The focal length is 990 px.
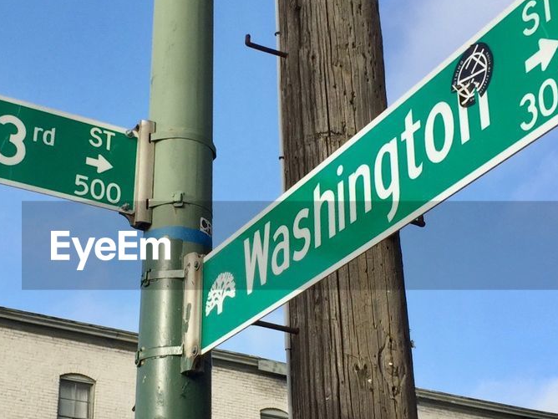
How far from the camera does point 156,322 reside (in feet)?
10.5

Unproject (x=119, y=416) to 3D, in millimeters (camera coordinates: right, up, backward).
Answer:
(-3572, -4642, -21806)

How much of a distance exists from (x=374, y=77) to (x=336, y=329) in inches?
42.2

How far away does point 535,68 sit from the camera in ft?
7.57

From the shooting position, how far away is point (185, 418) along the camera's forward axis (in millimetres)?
3037

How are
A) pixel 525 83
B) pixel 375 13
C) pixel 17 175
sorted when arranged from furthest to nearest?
pixel 375 13 > pixel 17 175 > pixel 525 83

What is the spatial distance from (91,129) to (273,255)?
3.27 ft

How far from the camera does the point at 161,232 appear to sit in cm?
336

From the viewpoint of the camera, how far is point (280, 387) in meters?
24.4

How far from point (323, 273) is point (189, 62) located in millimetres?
1150

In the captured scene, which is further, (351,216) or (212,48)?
(212,48)

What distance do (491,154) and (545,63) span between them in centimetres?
23

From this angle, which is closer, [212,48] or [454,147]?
[454,147]

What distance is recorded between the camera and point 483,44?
2474 millimetres

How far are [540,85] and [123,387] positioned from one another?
20788 mm

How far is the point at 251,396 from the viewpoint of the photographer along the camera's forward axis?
23.7 meters

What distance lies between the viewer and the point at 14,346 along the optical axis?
21131 millimetres

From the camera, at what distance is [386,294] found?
3589 millimetres

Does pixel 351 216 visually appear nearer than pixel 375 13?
Yes

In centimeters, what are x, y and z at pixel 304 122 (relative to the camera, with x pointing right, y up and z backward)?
(10, 35, -399)

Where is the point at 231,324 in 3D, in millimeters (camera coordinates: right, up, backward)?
(-145, -351, -3029)

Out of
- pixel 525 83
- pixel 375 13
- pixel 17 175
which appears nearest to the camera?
pixel 525 83

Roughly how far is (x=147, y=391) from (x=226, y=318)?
1.15 ft
